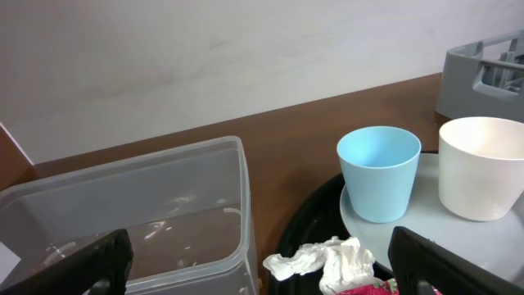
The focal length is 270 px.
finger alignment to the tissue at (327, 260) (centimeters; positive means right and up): [+6.1, -12.8]
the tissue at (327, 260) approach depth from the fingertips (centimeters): 10.3
